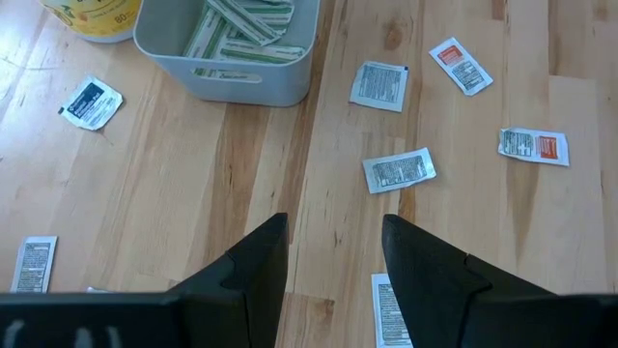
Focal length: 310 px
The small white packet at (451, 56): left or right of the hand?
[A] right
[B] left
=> [A]
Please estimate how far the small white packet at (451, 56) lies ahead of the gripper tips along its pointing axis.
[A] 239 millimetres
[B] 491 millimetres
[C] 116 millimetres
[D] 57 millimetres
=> [A]
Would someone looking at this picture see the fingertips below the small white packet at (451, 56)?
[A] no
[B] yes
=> [B]
